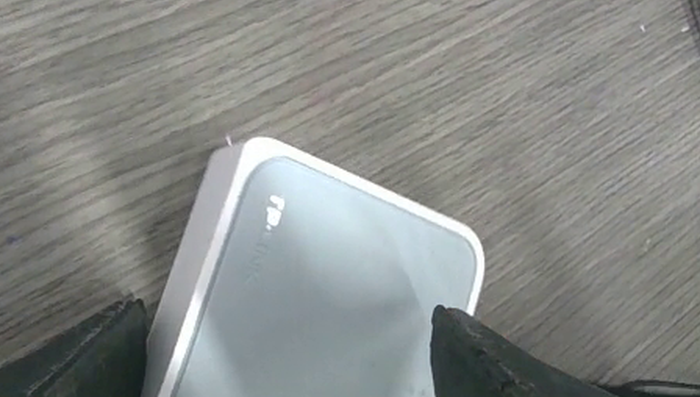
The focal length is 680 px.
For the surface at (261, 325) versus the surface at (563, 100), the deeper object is the surface at (563, 100).
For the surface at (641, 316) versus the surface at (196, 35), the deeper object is the surface at (641, 316).
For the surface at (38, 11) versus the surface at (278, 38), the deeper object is the surface at (278, 38).
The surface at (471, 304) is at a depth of six inches.
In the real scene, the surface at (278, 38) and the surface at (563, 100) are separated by four inches, point to point.
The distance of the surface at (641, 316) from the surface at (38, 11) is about eight inches.
